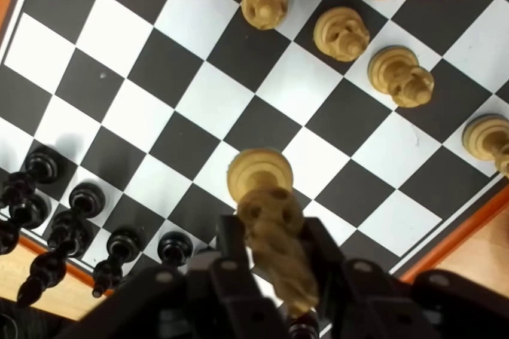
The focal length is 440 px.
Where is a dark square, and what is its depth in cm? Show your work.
Location: (355, 192)
Opposite edges: (336, 214), (372, 174)
Apparent size = √((372 − 336)² + (214 − 174)²) = 54 px
Actual size ≈ 3.8 cm
Distance from the camera = focal length × actual size ÷ apparent size = 440 × 3.8 ÷ 54 = 31.0 cm
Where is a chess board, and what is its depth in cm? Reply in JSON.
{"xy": [127, 76], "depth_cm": 29.8}
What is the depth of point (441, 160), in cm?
28.7
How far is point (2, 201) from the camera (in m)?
0.282
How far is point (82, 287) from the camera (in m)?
0.411
